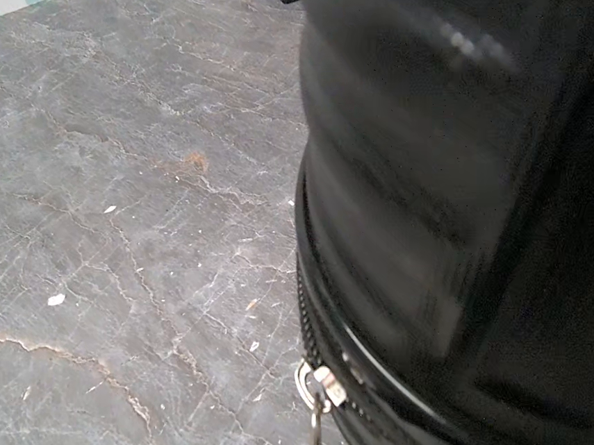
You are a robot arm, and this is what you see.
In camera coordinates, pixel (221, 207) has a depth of 27.9 cm.
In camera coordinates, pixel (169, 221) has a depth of 27.5 cm.
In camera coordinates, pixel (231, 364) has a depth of 21.4 cm.
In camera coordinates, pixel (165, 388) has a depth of 21.0 cm.
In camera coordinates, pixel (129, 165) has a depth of 31.0 cm.
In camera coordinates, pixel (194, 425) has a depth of 19.8 cm.
